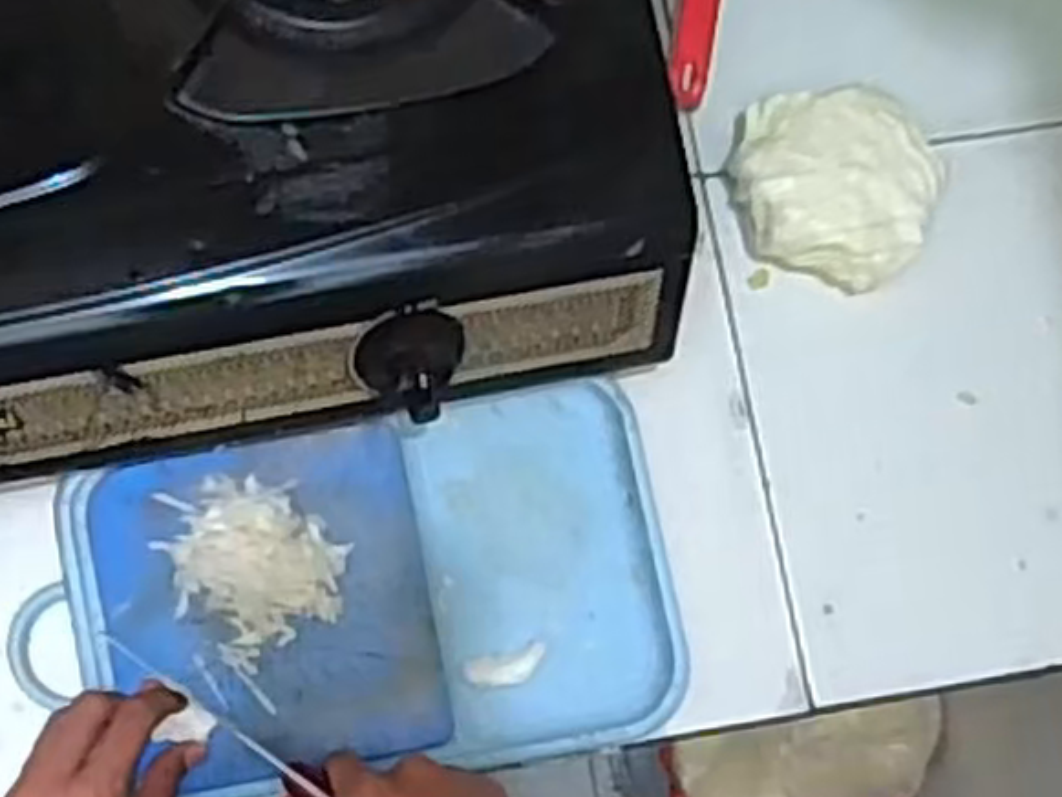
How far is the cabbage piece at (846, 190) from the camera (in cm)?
74.0
